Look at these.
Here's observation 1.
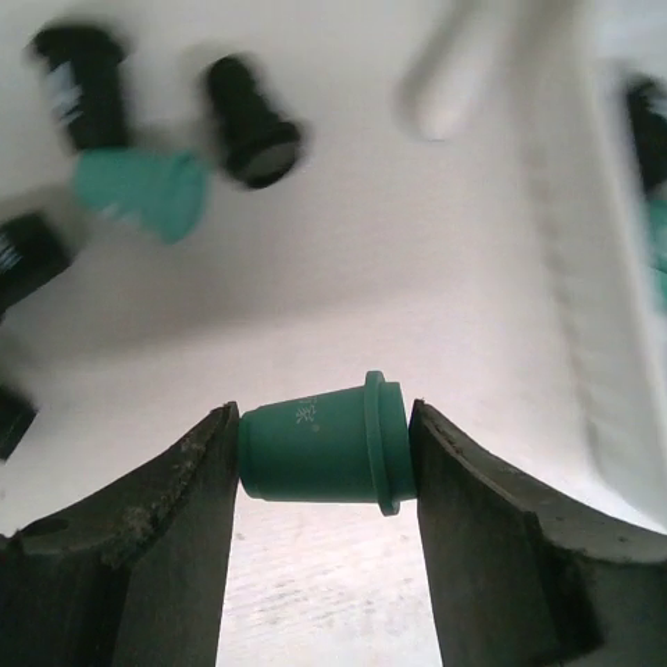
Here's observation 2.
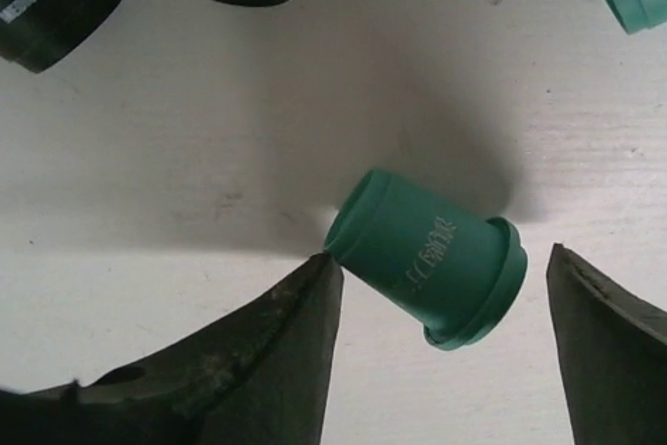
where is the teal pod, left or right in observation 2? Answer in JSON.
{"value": "right"}
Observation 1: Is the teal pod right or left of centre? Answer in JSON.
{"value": "left"}
